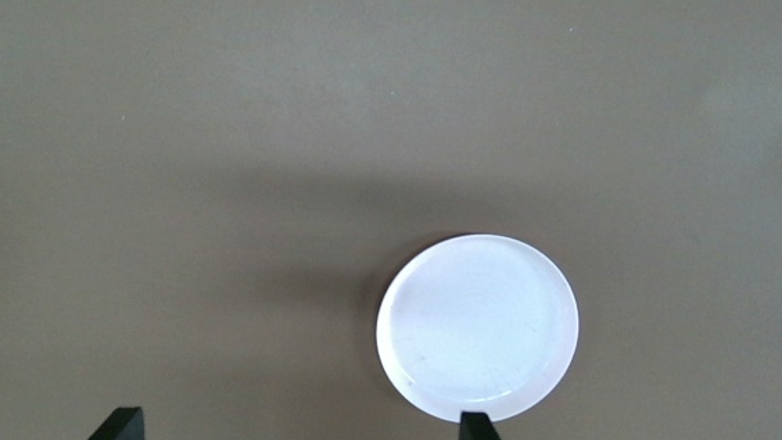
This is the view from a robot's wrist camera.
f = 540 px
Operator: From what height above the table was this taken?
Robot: 488 mm
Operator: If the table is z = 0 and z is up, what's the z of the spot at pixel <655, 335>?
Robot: 0 mm
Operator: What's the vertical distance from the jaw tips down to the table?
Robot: 339 mm
